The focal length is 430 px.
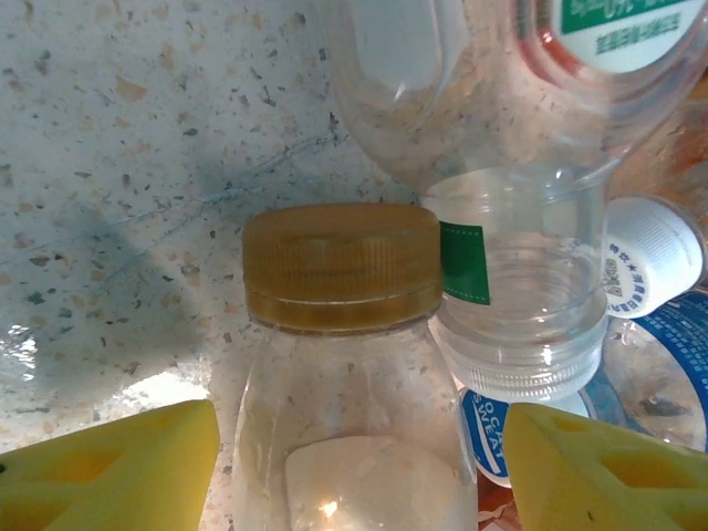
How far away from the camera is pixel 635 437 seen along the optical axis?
7.2 cm

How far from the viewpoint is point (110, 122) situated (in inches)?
3.34

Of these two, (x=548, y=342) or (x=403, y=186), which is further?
(x=403, y=186)

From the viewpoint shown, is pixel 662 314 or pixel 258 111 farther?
pixel 662 314

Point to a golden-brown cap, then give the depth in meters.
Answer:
[342,266], 0.071 meters

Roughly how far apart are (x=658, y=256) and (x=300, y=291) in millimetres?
91

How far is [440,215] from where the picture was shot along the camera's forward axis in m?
0.09

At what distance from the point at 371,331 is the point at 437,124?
6.7 centimetres

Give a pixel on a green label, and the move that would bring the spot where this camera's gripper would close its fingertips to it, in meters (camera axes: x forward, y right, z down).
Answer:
(466, 264), offset (-0.004, 0.022, -0.034)

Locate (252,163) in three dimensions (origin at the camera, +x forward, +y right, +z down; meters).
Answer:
(0.099, -0.023, -0.023)

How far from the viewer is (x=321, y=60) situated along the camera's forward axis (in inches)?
3.88

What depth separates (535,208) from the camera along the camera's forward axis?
83 mm

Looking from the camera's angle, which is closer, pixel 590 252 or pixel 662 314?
pixel 590 252

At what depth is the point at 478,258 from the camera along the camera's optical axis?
0.284 feet

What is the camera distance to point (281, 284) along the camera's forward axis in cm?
7.4

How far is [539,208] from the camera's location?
84 millimetres

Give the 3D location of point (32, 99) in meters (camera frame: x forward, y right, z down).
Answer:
(0.079, -0.059, -0.031)

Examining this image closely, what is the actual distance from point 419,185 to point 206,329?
0.223ft

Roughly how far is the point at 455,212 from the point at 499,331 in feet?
0.09
